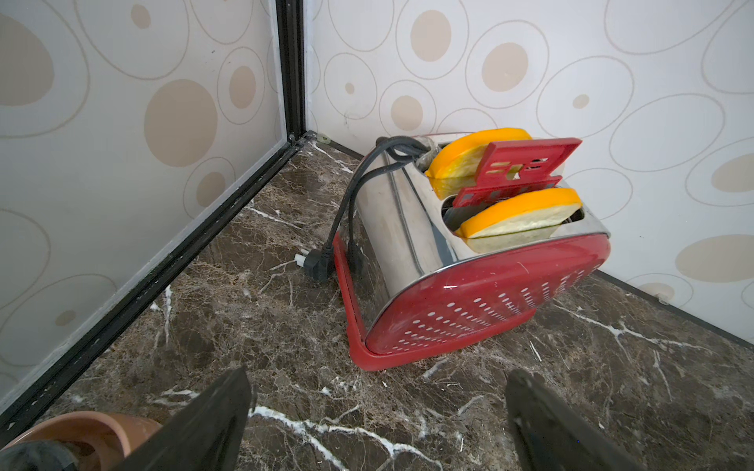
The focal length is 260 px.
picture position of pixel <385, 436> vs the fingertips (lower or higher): lower
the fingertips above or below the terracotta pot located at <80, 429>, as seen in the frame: above
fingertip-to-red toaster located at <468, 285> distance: 0.119 m
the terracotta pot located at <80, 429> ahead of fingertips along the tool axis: 0.042 m
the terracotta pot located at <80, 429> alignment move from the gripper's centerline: 0.200 m to the left; 0.103 m down
